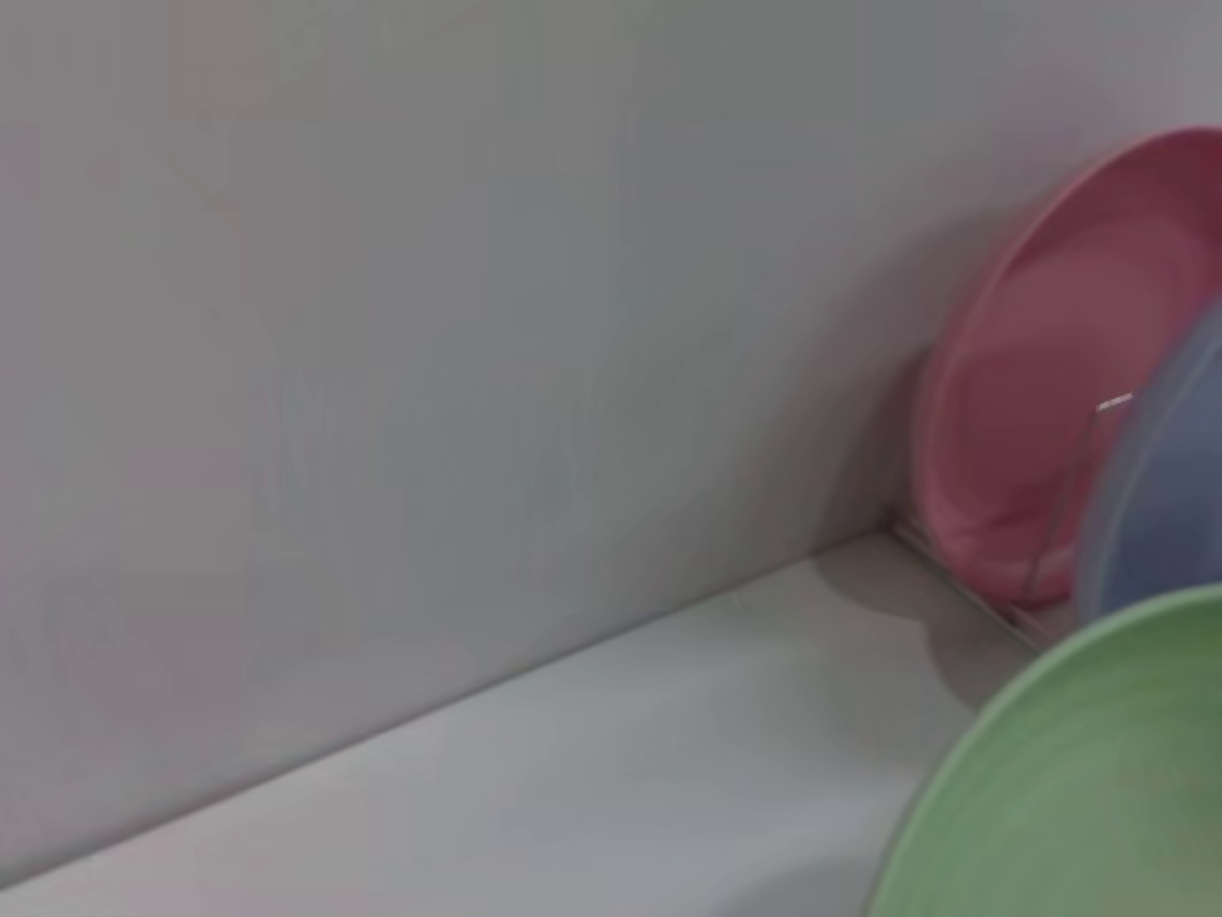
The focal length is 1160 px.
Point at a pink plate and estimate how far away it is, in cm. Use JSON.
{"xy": [1070, 383], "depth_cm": 48.2}
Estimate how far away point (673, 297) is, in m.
0.402
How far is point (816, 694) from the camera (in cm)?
46.7
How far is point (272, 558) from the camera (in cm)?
37.4
